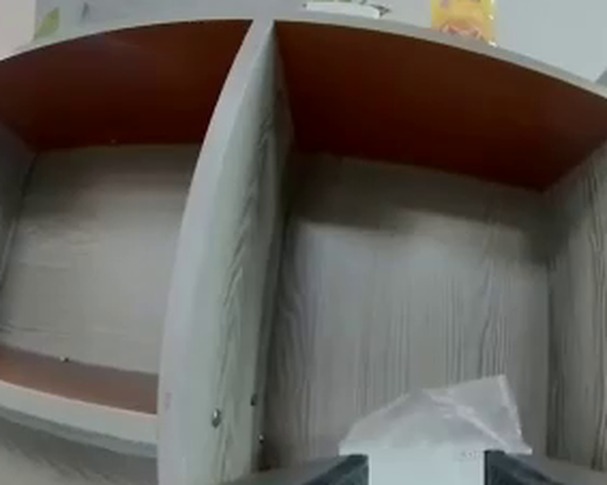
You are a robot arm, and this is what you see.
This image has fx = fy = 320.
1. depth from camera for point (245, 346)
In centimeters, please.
around 19.5 cm
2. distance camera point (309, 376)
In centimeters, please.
around 23.8 cm
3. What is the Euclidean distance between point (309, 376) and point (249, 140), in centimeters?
around 16.8 cm
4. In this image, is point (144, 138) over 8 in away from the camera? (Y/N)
Y
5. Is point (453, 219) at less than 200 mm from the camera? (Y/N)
N
